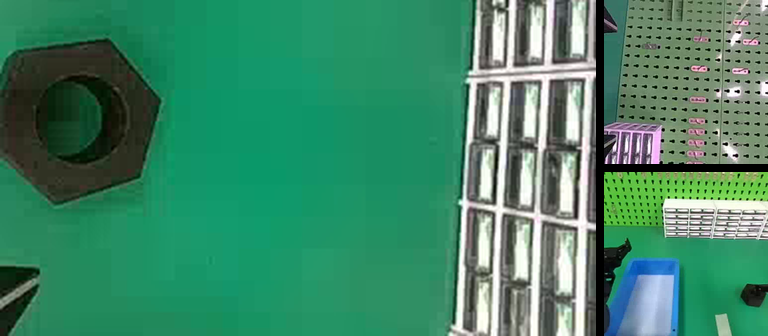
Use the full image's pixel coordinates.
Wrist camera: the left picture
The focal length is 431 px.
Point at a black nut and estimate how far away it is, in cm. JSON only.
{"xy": [14, 106], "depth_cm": 22.7}
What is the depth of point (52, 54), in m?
0.235
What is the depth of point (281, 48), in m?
0.390
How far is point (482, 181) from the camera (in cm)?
53.7
